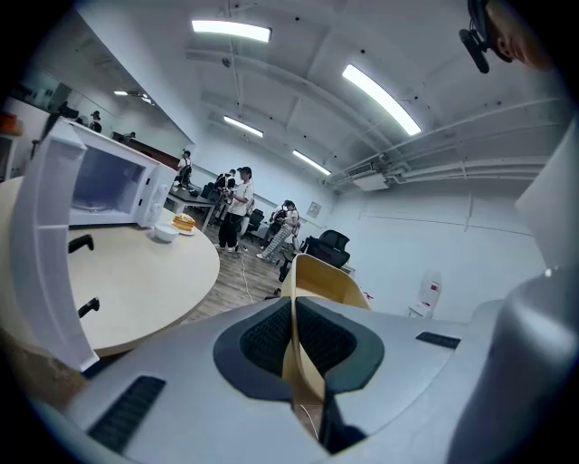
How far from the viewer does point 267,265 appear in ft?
9.248

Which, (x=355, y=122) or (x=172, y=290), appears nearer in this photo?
(x=172, y=290)

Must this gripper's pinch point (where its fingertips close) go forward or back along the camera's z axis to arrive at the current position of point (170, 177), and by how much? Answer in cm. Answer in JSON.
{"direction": "forward", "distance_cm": 28.3}

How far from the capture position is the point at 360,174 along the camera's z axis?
10.064 ft

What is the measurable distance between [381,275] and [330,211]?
3.404m

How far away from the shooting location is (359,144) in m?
2.726

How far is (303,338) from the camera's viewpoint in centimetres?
9.0

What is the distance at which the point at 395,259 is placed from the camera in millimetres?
2241

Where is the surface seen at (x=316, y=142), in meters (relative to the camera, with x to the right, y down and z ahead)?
(0.744, -2.539, 3.450)

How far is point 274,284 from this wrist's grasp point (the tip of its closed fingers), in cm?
220.0

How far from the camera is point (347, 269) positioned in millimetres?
2908

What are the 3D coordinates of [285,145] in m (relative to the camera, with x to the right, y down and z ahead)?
(-0.148, -2.748, 3.917)

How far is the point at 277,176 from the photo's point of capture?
14.876 feet

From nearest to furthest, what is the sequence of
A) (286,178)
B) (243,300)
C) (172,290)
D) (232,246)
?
1. (172,290)
2. (243,300)
3. (232,246)
4. (286,178)

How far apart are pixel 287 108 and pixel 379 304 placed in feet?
15.099

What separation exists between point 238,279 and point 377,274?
102.40 inches

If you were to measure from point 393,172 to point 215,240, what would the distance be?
3955 millimetres

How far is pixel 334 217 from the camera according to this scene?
4.988m

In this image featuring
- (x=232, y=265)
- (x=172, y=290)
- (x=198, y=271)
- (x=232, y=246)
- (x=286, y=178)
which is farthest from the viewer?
(x=286, y=178)

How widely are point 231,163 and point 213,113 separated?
1.801 meters

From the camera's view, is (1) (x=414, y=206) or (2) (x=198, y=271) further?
(1) (x=414, y=206)

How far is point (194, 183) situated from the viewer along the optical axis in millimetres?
3843

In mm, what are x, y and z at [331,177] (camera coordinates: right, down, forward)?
(1482, -1952, 4570)

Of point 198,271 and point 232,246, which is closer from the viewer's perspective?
point 198,271

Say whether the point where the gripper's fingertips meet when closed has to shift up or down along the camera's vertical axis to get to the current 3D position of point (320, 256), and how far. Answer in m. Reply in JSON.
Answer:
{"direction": "down", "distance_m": 0.189}

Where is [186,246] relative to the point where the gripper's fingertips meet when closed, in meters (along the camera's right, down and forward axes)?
(-0.421, 0.007, 0.358)

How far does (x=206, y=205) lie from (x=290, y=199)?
3.240m
